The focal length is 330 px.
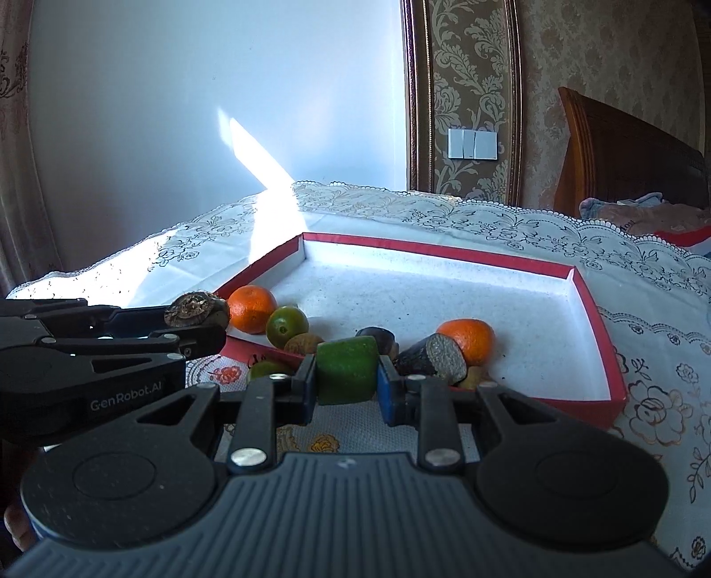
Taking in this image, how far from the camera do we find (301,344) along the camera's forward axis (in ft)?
0.73

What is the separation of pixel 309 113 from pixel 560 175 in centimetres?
92.0

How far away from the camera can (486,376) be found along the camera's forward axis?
182mm

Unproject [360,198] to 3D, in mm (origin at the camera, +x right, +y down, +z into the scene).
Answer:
(29, -166, 653)

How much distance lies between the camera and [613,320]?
0.25 m

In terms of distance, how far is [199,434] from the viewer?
6.5cm

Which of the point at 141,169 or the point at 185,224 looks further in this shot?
the point at 141,169

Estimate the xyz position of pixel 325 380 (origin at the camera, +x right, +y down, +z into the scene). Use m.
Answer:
(-0.008, 0.040, 0.129)

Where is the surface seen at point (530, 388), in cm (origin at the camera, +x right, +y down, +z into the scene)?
(12.9, 7.5, 19.7)

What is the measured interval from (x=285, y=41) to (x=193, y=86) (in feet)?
0.94

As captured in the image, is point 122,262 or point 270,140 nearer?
point 122,262

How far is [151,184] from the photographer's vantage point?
850mm

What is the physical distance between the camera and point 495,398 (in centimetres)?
7.6

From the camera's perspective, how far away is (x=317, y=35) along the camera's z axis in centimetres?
73.5

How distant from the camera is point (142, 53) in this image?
659mm

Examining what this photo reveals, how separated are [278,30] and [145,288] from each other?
79.5 centimetres

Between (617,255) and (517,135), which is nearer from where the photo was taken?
(617,255)

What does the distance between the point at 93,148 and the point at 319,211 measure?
32.24 inches

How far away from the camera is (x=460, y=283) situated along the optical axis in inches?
12.88

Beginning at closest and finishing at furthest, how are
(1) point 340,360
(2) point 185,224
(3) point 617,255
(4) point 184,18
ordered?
(1) point 340,360, (3) point 617,255, (2) point 185,224, (4) point 184,18

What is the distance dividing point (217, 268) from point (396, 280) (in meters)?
0.22

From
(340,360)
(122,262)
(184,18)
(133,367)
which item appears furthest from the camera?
(184,18)

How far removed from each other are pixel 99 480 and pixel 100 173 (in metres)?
1.11
